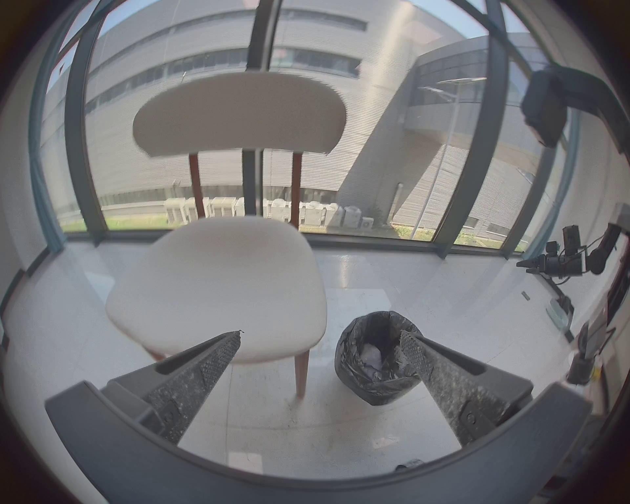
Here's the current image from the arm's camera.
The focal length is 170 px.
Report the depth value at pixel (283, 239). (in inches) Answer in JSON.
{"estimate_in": 14.4}
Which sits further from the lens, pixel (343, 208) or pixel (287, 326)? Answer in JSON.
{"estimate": "pixel (343, 208)"}
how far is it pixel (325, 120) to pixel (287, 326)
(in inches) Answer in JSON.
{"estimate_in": 14.3}
